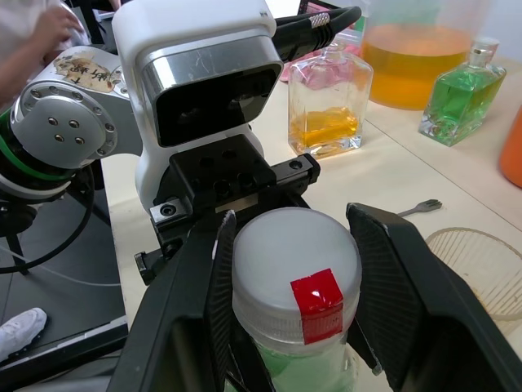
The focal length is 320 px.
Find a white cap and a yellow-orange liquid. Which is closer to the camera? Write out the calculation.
White cap: at (290, 249), depth ≈ 8.8 cm
Yellow-orange liquid: at (316, 131), depth ≈ 41.5 cm
Depths: 8.8 < 41.5
Closer: white cap
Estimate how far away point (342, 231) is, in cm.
9.1
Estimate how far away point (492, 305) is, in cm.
20.5
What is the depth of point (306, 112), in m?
0.401
